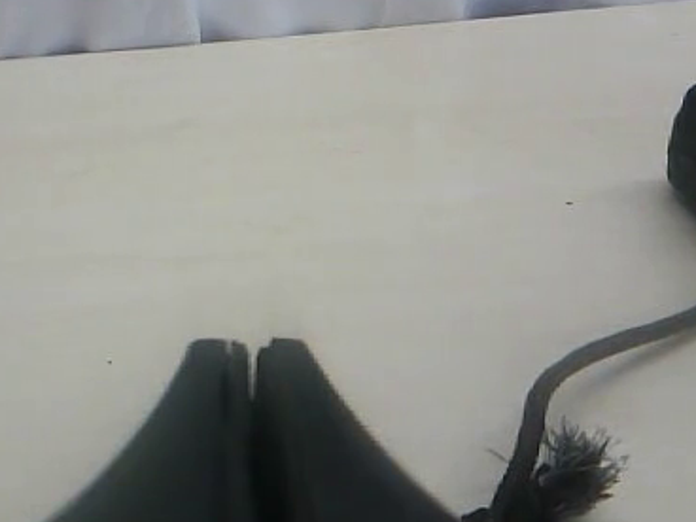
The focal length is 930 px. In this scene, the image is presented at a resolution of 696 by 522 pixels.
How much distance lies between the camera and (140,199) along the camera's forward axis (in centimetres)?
49.1

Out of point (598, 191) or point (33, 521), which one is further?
point (598, 191)

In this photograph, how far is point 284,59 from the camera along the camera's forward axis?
2.068 feet

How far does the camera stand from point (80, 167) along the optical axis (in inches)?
20.29

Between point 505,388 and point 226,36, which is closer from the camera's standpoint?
point 505,388

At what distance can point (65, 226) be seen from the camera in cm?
46.9

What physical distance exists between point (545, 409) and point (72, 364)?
19.3cm

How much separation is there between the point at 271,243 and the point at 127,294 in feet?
0.251

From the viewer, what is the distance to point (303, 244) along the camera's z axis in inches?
18.16

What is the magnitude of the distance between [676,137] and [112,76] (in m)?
0.349

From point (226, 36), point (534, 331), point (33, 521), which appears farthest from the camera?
point (226, 36)

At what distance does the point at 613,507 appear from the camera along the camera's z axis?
34.3 cm

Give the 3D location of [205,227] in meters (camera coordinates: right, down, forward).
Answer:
(-0.073, -0.017, 0.470)

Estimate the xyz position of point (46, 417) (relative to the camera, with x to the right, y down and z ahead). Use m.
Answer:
(-0.120, 0.062, 0.366)

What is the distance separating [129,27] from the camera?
2.071 ft

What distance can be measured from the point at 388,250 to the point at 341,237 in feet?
0.083

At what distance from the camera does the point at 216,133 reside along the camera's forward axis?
0.549m

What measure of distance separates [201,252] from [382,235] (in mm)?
91

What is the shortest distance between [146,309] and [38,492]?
4.14 inches

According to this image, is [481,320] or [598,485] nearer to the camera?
[598,485]

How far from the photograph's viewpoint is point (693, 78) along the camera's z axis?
0.612 meters

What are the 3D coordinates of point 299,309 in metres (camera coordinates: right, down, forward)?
(-0.022, 0.022, 0.422)

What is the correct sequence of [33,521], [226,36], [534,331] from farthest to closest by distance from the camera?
[226,36], [534,331], [33,521]
